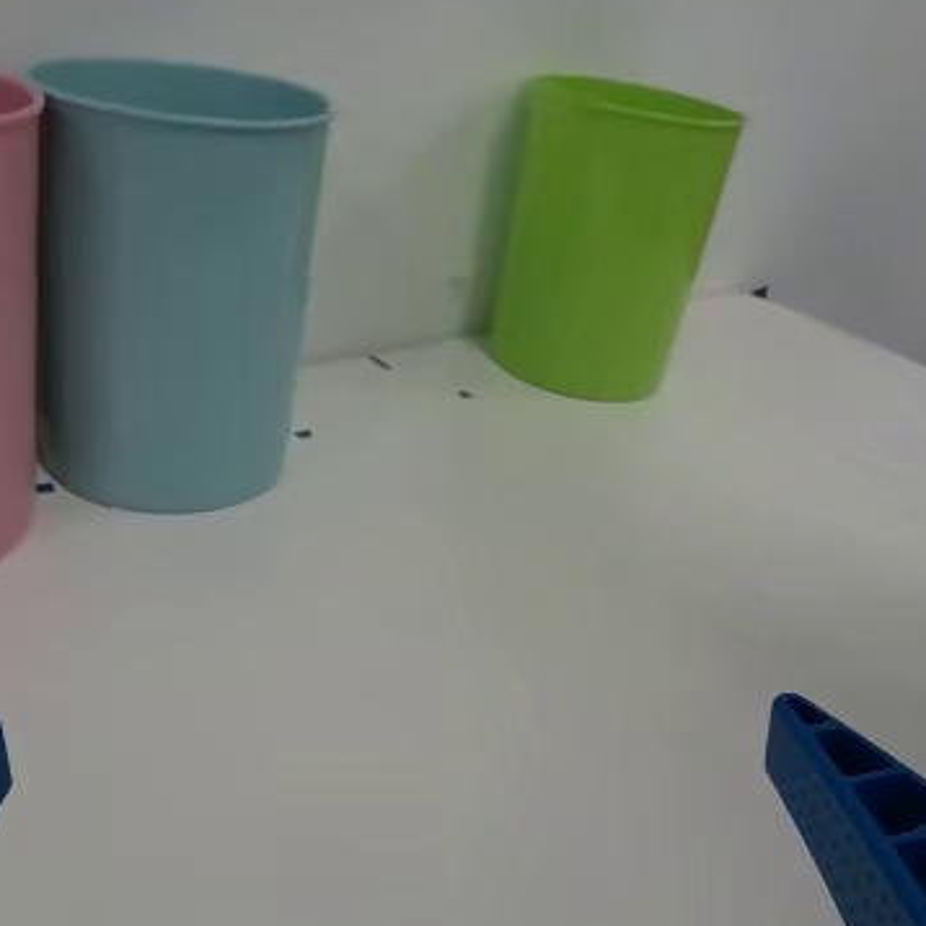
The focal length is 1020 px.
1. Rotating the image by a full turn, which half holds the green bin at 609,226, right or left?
right
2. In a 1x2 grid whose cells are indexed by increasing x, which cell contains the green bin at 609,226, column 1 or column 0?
column 1
